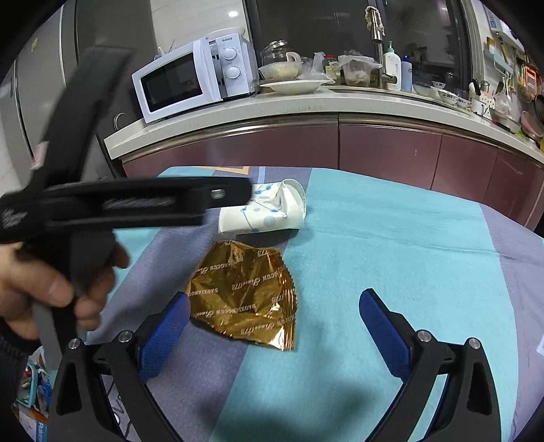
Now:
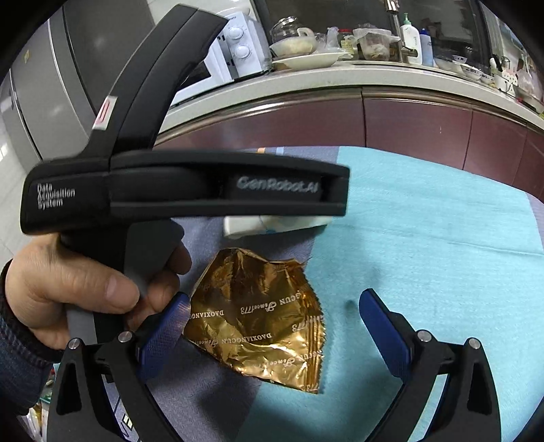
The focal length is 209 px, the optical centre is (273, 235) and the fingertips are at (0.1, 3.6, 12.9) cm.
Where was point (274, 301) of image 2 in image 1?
[258, 277]
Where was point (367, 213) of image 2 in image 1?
[330, 220]
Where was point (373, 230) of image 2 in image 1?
[334, 232]
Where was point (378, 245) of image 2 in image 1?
[339, 243]
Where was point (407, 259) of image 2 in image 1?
[362, 254]
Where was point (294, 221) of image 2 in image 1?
[272, 223]
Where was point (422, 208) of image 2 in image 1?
[375, 217]
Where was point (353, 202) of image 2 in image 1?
[319, 212]
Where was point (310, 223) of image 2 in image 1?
[285, 226]
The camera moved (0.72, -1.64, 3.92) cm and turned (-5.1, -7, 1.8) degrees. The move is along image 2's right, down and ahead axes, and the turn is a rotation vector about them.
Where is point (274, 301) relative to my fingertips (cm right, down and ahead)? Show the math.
Match in image 1: (258, 277)
Lens distortion: small
Without the rotation = (258, 277) rotated by (5.1, 7, -1.8) degrees = (285, 258)
Shift in y = 258 − 301 = -43 px
Pixels from centre = 258 − 235 = 23 px
Depth = (focal length × move down − pixels from centre × move ahead) / shift = (209 × (-1.64) − 23 × 3.92) / (-43) = (-342.76 − 90.16) / (-43) = -432.92 / (-43) = 10.1 cm
Right of the camera = (x − centre x) × depth / focal length = (274 − 273) × 10.1 / 209 = 0.0 cm
Down from the camera = (y − centre y) × depth / focal length = (301 − 235) × 10.1 / 209 = 3.2 cm
Offset = (right, down, depth) − fingertips = (0.0, 3.2, 10.1) − (0.1, 3.6, 12.9) = (-0.1, -0.4, -2.8) cm
If I closed now, would that point be between the fingertips? maybe
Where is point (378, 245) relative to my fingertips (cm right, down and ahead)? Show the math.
Match in image 1: (339, 243)
Lens distortion: small
Without the rotation = (339, 243) rotated by (5.1, 7, -1.8) degrees = (368, 222)
Shift in y = 222 − 245 = -23 px
Pixels from centre = 222 − 235 = -13 px
Depth = (focal length × move down − pixels from centre × move ahead) / shift = (209 × (-1.64) − (-13) × 3.92) / (-23) = (-342.76 − (-50.96)) / (-23) = -291.8 / (-23) = 12.7 cm
Right of the camera ≈ 7.1 cm
Down from the camera ≈ 0.7 cm
Offset = (right, down, depth) − fingertips = (7.1, 0.7, 12.7) − (0.1, 3.6, 12.9) = (7.0, -2.9, -0.2) cm
If I closed now, would that point be between the fingertips? no
